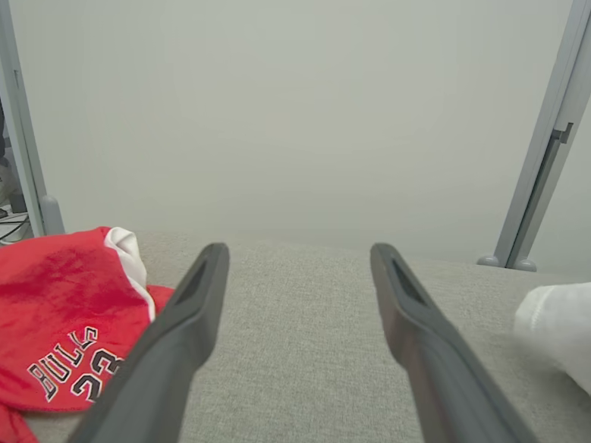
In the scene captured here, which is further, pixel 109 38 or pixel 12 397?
pixel 109 38

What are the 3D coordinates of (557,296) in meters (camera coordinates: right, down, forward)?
(0.177, 0.051, 0.240)

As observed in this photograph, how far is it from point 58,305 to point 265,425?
169mm

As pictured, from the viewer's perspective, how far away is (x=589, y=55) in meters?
0.55

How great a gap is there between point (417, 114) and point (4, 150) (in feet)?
4.60

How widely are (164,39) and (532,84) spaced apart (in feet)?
2.05

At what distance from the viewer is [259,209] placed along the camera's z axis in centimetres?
75.9

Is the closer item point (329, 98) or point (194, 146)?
point (329, 98)

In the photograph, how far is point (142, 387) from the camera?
63 mm

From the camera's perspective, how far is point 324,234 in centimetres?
75.1

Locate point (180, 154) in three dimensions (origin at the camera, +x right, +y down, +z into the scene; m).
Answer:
(-0.225, -0.132, 0.744)

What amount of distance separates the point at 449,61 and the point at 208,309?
2.082ft

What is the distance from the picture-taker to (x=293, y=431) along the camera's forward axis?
8.64 inches

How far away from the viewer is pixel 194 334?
0.251ft

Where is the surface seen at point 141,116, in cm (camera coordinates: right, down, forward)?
(-29.6, -20.2, 72.9)

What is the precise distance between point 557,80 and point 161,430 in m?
0.72

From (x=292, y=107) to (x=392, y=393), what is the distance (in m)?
0.53

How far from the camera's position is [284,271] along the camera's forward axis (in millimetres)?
391

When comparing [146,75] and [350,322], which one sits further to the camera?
[146,75]

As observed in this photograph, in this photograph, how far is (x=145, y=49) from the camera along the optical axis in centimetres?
67.6

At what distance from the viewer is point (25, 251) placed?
26.1 cm

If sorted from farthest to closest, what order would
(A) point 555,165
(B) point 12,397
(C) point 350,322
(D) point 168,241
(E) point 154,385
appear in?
(A) point 555,165
(D) point 168,241
(C) point 350,322
(B) point 12,397
(E) point 154,385

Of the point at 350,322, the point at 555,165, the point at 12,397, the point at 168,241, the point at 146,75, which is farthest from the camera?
the point at 146,75
